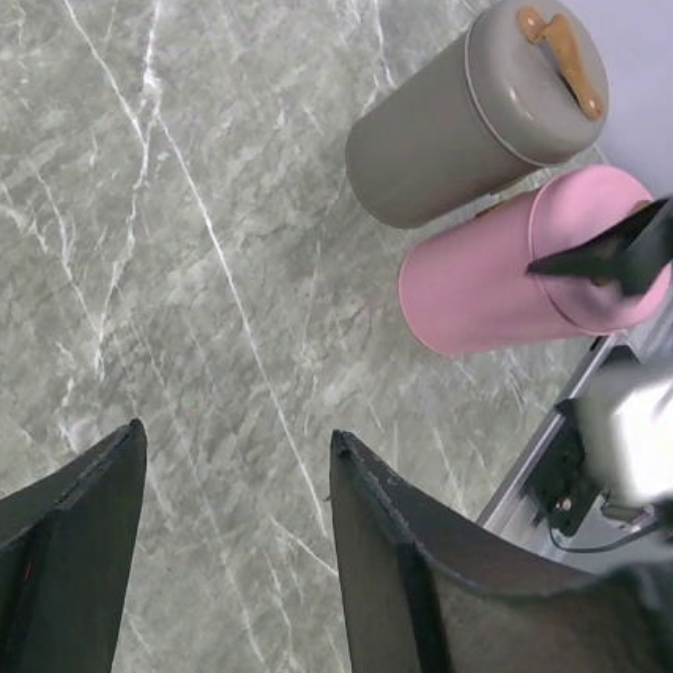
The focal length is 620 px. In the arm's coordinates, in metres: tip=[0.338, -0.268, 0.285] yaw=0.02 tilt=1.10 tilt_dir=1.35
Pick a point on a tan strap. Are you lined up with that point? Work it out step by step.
Tan strap: at (555, 32)
Where the gripper would land if lowered straight down: (74, 457)
Offset right in the picture ≈ 0.233 m
Offset up in the picture ≈ 0.250 m
Picture right, in the arm's axes = (cos(yaw), sin(yaw)) = (cos(0.02), sin(0.02)) = (1.000, 0.020)
Picture up, in the arm's axes = (-sin(yaw), cos(yaw)) = (-0.020, 1.000)
Move = offset right × picture right + offset up × picture up = 0.233 × (1.000, 0.020) + 0.250 × (-0.020, 1.000) = (0.228, 0.255) m
Goal = tip + move = (0.338, -0.268) + (0.228, 0.255) = (0.566, -0.013) m
Distance to move = √(0.228² + 0.255²) = 0.342 m
Lined up (within 0.02 m)? 0.342 ≥ 0.02, so no
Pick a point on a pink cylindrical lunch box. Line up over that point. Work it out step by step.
Pink cylindrical lunch box: at (472, 300)
Where the gripper would land if lowered straight down: (74, 457)
Offset right in the picture ≈ 0.258 m
Offset up in the picture ≈ 0.116 m
Picture right, in the arm's axes = (cos(yaw), sin(yaw)) = (cos(0.02), sin(0.02)) = (1.000, 0.020)
Picture up, in the arm's axes = (-sin(yaw), cos(yaw)) = (-0.020, 1.000)
Move = offset right × picture right + offset up × picture up = 0.258 × (1.000, 0.020) + 0.116 × (-0.020, 1.000) = (0.256, 0.121) m
Goal = tip + move = (0.338, -0.268) + (0.256, 0.121) = (0.594, -0.147) m
Distance to move = √(0.256² + 0.121²) = 0.283 m
Lined up already (within 0.02 m)? 0.283 ≥ 0.02, so no
